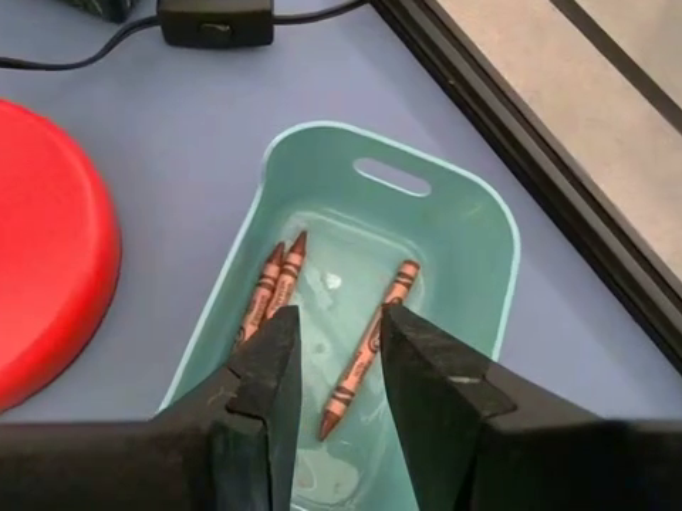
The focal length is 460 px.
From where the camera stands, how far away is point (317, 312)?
0.217 m

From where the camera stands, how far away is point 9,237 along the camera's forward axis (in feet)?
0.578

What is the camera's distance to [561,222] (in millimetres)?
255

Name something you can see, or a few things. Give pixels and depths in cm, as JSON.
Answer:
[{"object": "teal tray", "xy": [465, 213], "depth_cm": 19.8}]

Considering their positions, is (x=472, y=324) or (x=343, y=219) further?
(x=343, y=219)

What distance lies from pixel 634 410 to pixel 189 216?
23.5cm

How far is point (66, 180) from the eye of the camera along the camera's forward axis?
0.188 metres

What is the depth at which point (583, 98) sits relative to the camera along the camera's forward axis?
1.366m

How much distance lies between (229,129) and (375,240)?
9.6 centimetres

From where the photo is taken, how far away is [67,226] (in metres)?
0.183

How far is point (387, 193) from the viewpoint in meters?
0.209

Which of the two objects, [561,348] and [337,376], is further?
[561,348]

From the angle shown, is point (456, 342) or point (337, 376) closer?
point (456, 342)

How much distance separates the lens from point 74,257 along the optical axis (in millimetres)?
180

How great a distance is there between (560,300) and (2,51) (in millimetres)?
319

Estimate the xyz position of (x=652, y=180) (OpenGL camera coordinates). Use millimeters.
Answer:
(838, 201, -1326)

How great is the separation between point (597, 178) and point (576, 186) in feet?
3.916

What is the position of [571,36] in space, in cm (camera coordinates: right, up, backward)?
(68.0, 65.1, -143.2)
